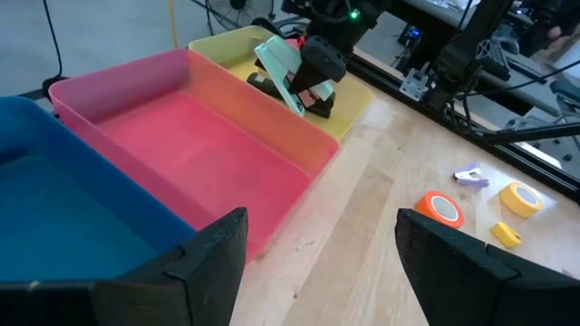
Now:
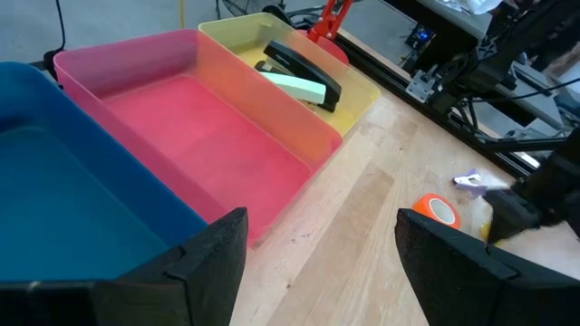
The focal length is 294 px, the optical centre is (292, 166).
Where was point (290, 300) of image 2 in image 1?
[297, 309]
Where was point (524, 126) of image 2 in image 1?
[522, 115]
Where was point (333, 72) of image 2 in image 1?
hidden
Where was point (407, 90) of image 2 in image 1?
[401, 89]
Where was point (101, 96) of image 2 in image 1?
[96, 122]
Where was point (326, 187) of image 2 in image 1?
[326, 194]
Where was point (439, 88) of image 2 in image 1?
[433, 84]
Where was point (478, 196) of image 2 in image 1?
[481, 190]
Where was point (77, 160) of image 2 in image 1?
[78, 186]
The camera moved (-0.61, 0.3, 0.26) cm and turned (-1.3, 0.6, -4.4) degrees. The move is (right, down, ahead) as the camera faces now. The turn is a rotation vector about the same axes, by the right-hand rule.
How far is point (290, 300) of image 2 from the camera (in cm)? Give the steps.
Same point in image 1: (297, 309)
Lens distortion: small
With the camera's turn undone = (297, 309) rotated by (1.3, -0.6, 4.4) degrees = (283, 301)
Shift in x = 283 - 290 = -7 px, too small to triangulate
Depth: about 27.4 cm
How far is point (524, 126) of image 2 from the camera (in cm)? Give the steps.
Same point in image 1: (522, 115)
Lens distortion: small
With the camera's turn undone = (522, 115) rotated by (1.3, -0.6, 4.4) degrees = (521, 126)
Shift in x = 521 - 524 = -3 px, too small to triangulate
Depth: about 88.1 cm
